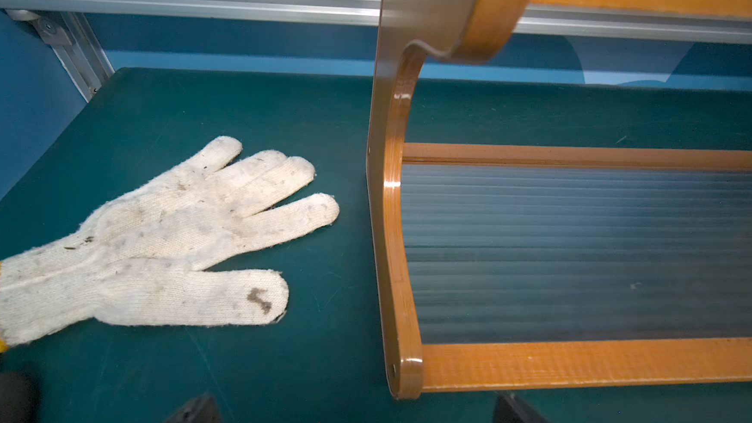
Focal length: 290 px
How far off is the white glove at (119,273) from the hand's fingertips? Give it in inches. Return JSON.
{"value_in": 6.5}

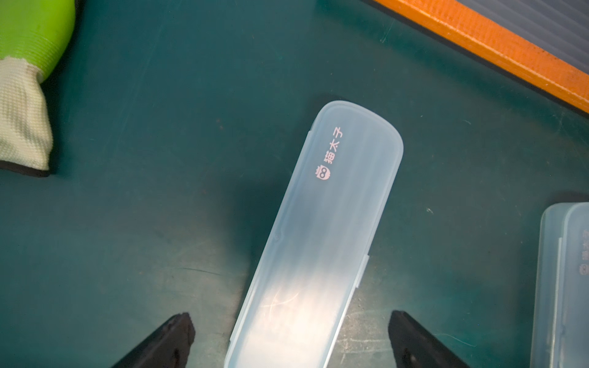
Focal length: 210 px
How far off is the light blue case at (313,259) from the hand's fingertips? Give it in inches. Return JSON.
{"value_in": 2.9}

